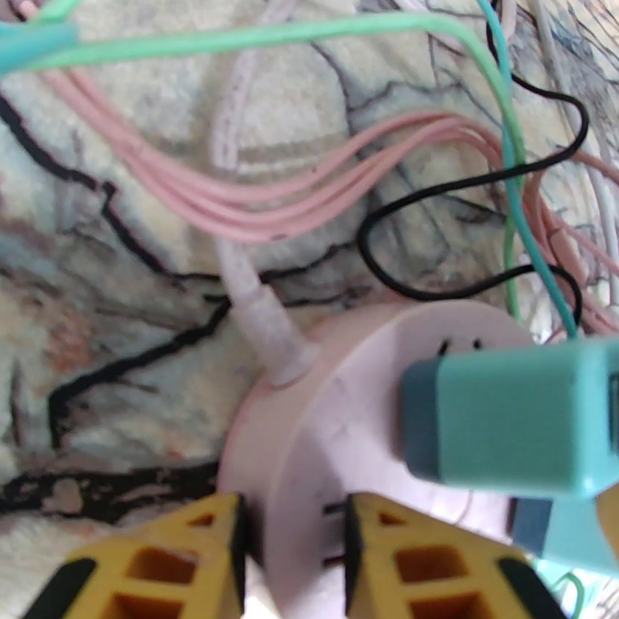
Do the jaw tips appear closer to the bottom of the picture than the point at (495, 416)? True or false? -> True.
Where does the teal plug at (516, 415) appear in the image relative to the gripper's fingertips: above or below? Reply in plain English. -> The teal plug at (516, 415) appears above the gripper's fingertips in the image.
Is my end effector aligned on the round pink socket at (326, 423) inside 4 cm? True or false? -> True
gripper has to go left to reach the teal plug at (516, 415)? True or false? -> False
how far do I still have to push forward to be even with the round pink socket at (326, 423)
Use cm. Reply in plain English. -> Projected onto the approach axis, the distance from the fingertips to the round pink socket at (326, 423) comes to 0.6 cm.
